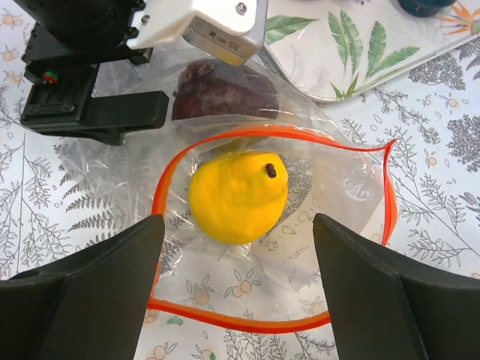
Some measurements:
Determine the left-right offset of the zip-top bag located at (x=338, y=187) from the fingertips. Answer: 3.5 inches to the right
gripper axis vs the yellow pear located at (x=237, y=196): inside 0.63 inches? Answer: no
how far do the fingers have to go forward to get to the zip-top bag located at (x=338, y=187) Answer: 3.3 inches
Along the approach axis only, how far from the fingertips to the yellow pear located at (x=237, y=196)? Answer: 1.4 inches
